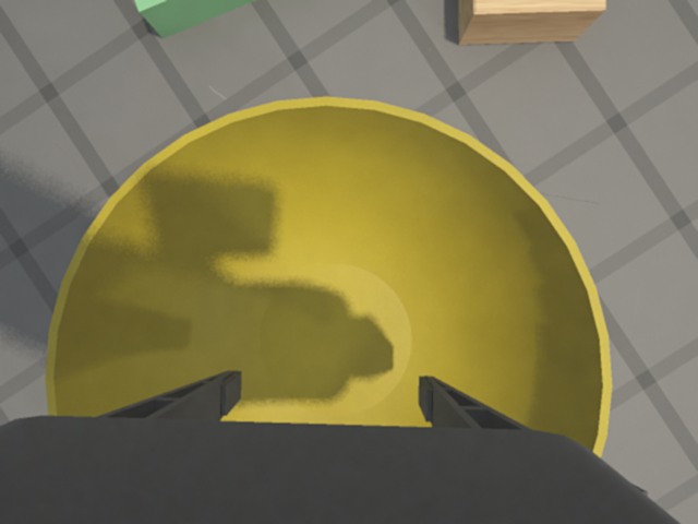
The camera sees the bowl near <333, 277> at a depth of twenty centimetres.
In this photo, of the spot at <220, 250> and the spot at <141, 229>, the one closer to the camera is the spot at <141, 229>.
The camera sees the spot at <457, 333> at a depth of nineteen centimetres.
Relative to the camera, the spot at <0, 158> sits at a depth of twenty-one centimetres.
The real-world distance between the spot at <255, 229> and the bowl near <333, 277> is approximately five centimetres.
